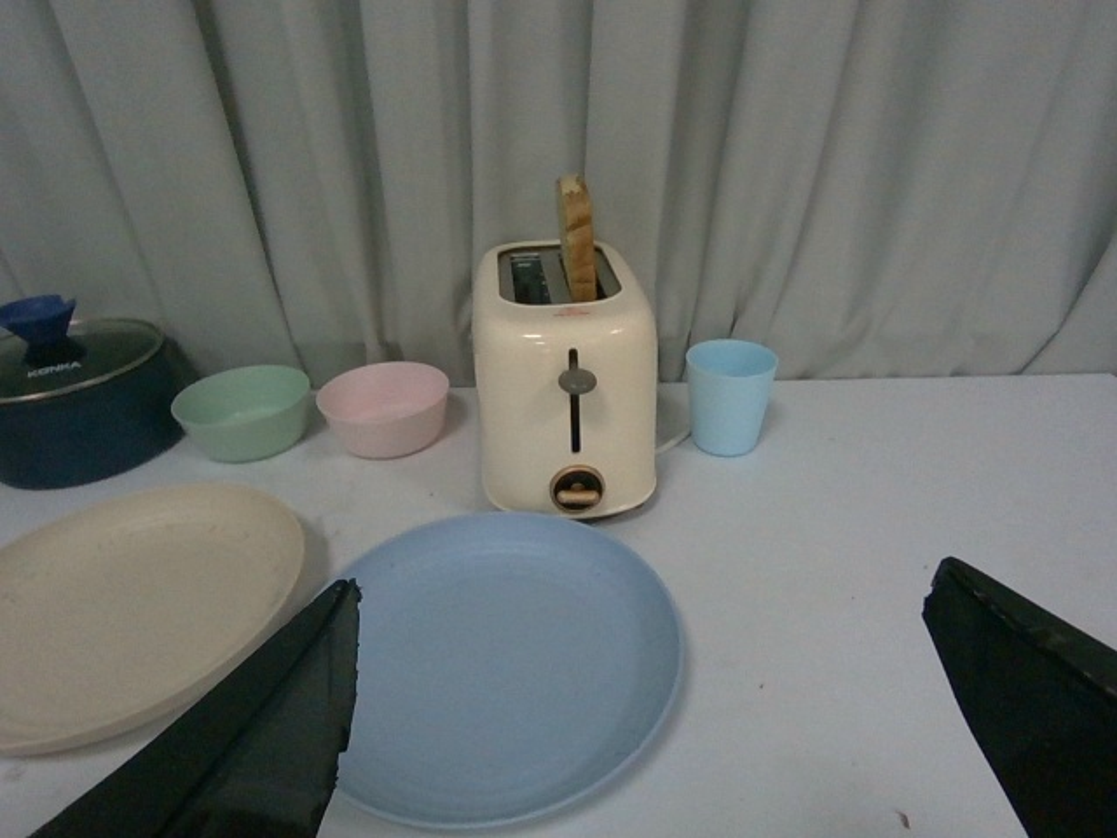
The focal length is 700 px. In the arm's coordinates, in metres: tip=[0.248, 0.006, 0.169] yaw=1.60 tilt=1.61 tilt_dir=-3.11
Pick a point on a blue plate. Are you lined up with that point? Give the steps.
Blue plate: at (498, 664)
Going straight down, the gripper lands: below the image
Gap right in the image ~ -0.053 m
Gap up in the image ~ 0.227 m
Image right, in the arm's axes = (cos(yaw), sin(yaw)) = (cos(1.60), sin(1.60)) = (-0.029, 1.000)
Image up, in the arm's axes = (-sin(yaw), cos(yaw)) = (-1.000, -0.029)
Move = gap right * image right + gap up * image up = -0.053 * (-0.029, 1.000) + 0.227 * (-1.000, -0.029) = (-0.225, -0.060) m
Goal = tip + move = (0.248, 0.006) + (-0.225, -0.060) = (0.023, -0.054) m
Length of the move = sqrt((-0.225)**2 + (-0.060)**2) = 0.233 m
Lined up (within 0.02 m)? 0.233 >= 0.02, so no
